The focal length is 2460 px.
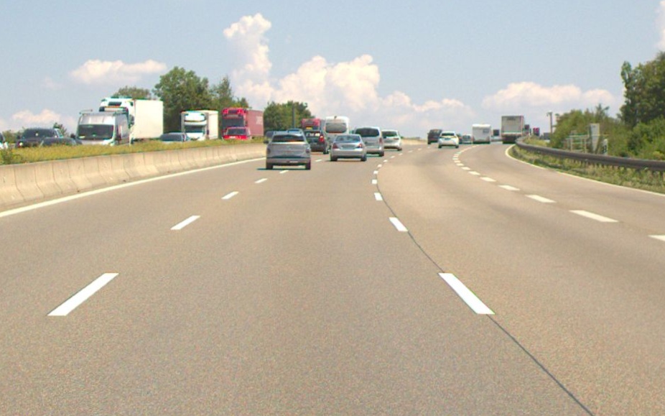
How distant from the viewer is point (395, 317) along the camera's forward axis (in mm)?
20100

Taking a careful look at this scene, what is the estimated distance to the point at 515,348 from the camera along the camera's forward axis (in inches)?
685

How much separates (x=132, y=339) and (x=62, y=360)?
60.2 inches

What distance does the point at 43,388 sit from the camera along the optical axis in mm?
14480

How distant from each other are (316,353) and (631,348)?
2.29 metres

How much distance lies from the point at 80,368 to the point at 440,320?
482 cm

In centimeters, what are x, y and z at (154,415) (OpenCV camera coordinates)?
(-95, 110, 1314)

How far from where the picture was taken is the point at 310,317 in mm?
20194

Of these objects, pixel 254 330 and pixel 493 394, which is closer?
pixel 493 394

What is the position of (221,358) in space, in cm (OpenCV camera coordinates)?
(-75, 100, 1653)

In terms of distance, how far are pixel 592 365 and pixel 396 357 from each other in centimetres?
137

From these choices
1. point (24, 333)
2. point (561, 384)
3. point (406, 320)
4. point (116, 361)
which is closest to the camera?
point (561, 384)

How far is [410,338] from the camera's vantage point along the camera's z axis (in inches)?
716

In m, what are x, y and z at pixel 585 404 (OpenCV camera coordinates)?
(1.43, 1.10, 13.93)

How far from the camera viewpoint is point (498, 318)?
20.2 meters

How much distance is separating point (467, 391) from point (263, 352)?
8.86ft

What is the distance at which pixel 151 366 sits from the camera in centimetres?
1582

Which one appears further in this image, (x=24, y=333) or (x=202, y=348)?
(x=24, y=333)

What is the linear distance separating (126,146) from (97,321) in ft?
180

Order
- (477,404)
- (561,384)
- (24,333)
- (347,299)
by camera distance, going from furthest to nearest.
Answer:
(347,299), (24,333), (561,384), (477,404)

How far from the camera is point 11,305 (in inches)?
828

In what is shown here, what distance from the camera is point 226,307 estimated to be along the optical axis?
21083mm

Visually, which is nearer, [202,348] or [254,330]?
[202,348]
